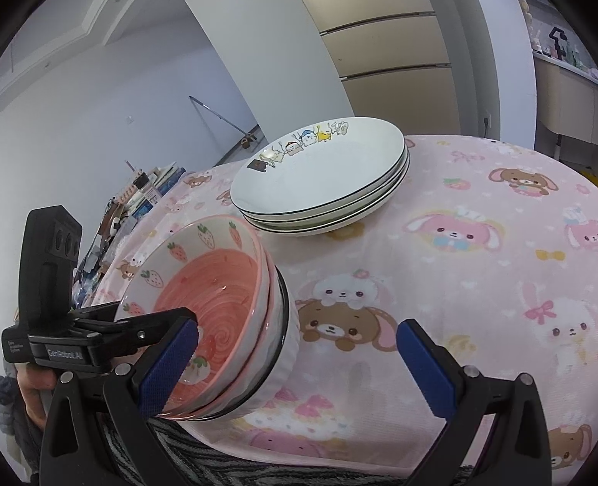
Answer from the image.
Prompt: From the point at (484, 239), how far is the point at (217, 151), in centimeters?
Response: I'd say 321.6 centimeters.

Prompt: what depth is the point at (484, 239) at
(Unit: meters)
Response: Its depth is about 0.150 meters.

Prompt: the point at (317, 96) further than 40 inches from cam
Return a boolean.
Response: true

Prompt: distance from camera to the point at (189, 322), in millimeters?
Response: Estimated at 96 millimeters.

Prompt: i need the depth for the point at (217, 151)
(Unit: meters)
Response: 2.852 meters, roughly.

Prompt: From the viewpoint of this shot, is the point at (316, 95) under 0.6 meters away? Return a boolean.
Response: false

